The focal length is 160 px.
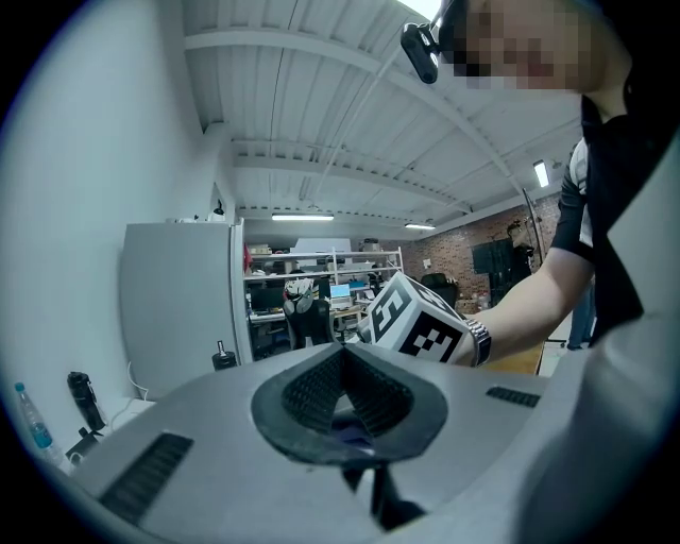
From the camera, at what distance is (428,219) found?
13.496 feet

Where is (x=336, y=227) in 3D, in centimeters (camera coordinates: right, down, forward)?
(-10.8, -101.0, 411.3)

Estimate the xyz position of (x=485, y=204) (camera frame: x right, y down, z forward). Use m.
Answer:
(3.915, -1.684, 3.323)

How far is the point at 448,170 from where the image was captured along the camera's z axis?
88.94 inches

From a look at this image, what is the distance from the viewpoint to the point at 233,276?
1.952 ft

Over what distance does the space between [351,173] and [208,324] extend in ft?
8.23

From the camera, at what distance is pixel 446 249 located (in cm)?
448.2

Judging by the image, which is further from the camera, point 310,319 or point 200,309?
point 310,319

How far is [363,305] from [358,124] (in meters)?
3.08

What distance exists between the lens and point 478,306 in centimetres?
319.3

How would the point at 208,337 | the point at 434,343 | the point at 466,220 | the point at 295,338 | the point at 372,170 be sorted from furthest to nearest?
the point at 466,220 > the point at 372,170 > the point at 295,338 > the point at 208,337 > the point at 434,343

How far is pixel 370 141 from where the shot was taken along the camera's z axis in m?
1.75

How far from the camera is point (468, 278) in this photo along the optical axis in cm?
389.4

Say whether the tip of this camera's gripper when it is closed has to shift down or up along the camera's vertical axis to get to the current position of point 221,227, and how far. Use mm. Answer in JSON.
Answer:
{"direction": "up", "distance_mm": 220}

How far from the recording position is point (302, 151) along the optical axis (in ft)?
6.02

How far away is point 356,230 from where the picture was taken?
4315 mm

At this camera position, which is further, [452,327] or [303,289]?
[303,289]

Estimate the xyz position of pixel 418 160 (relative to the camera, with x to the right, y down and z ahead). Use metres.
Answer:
(1.207, -1.647, 2.097)

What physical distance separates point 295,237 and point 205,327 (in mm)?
3619

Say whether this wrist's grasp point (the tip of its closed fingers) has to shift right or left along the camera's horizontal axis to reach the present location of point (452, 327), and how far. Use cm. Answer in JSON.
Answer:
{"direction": "right", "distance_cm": 8.2}

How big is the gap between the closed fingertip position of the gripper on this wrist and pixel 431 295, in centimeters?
9.1

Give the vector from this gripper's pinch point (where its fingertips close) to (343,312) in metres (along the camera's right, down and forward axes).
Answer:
(0.043, 0.672, 2.344)

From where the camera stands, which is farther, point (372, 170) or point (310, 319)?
point (372, 170)

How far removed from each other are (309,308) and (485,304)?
411.6cm

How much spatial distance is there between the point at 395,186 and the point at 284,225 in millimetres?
2587

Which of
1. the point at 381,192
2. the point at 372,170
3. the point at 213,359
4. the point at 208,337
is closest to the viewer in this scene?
the point at 213,359

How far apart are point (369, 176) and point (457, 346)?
2761mm
